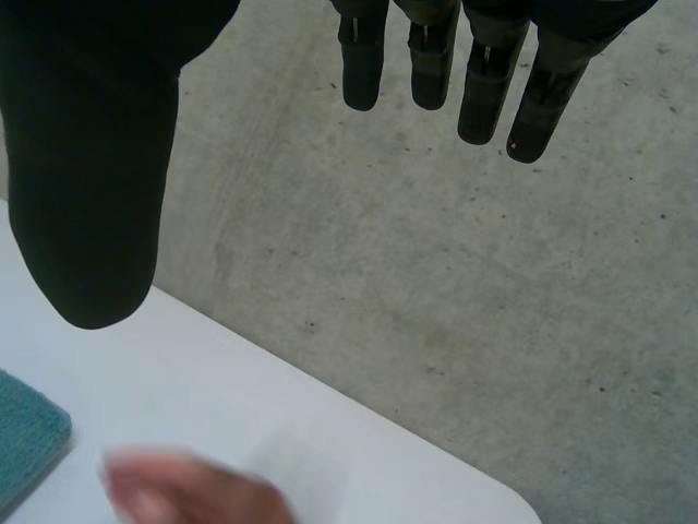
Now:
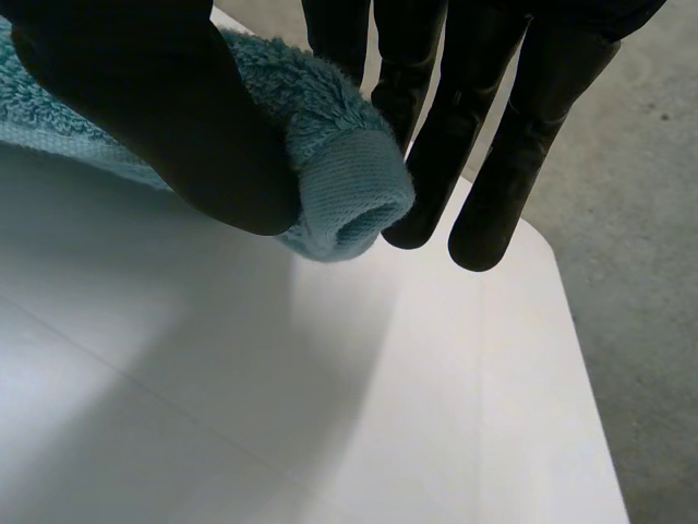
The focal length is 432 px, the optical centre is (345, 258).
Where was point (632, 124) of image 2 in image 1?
[577, 396]
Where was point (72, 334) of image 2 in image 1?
out of view
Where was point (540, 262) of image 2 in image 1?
out of view
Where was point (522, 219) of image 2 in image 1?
[504, 485]
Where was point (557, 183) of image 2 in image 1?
[528, 449]
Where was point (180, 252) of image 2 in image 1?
out of view
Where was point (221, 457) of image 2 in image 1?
out of view
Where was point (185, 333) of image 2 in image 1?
out of view
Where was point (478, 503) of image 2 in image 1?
out of view
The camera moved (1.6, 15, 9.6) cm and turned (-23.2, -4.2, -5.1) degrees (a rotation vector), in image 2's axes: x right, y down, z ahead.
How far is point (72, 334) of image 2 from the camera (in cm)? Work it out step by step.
In image 1: out of view, so can't triangulate
Estimated depth ≈ 18.1 cm
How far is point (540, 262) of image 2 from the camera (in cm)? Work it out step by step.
In image 1: out of view, so can't triangulate
Estimated depth ≈ 55.6 cm
